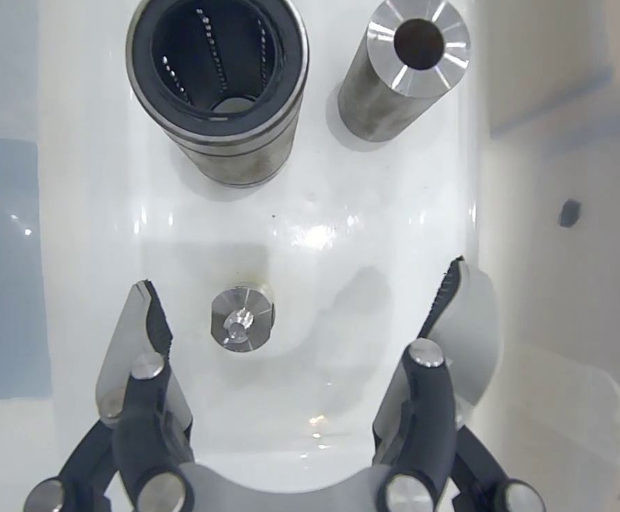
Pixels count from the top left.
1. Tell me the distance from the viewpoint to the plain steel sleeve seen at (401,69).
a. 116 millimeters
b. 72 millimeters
a
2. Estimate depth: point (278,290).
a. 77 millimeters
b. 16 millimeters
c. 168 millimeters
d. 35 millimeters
c
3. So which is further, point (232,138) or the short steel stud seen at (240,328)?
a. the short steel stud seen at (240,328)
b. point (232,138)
a
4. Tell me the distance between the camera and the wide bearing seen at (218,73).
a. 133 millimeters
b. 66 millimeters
a
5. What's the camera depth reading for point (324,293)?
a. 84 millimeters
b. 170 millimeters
b
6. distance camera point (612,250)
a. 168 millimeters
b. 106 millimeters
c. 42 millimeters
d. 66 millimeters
b
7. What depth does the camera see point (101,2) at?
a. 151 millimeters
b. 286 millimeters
a
